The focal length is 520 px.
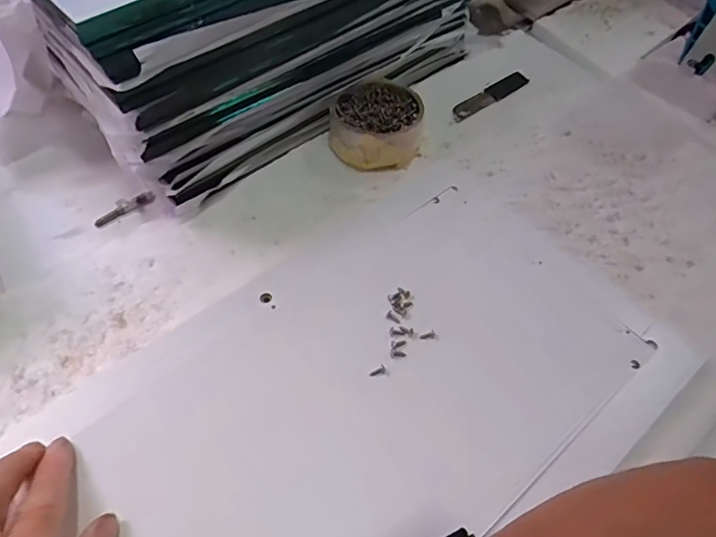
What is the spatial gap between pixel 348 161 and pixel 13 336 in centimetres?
29.6

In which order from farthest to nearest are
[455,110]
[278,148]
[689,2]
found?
1. [689,2]
2. [455,110]
3. [278,148]

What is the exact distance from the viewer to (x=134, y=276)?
0.41 meters

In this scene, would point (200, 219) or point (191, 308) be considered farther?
point (200, 219)

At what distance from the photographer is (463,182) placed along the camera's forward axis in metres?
0.47

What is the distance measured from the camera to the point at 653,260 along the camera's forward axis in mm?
426

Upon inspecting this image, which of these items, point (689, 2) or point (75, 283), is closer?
point (75, 283)

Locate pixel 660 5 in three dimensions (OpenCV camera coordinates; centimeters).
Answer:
(38.2, -33.3, 64.7)

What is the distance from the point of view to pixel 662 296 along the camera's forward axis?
1.341 ft

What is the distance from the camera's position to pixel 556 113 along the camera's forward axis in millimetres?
524

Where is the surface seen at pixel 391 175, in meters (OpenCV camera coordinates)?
(0.031, -0.085, 0.476)

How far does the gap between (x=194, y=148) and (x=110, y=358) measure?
172mm

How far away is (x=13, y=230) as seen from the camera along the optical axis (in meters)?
0.46

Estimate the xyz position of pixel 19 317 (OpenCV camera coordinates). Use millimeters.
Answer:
(-248, 35, 387)

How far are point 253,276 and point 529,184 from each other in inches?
10.35

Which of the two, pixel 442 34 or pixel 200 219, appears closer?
pixel 200 219

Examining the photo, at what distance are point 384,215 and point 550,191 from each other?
0.16 meters

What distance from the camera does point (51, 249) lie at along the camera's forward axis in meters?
0.44

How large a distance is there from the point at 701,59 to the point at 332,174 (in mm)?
377

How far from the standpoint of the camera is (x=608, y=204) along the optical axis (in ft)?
1.50

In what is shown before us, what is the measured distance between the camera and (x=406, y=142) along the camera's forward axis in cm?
46.2

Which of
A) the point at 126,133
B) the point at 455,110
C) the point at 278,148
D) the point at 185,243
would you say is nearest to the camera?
the point at 126,133
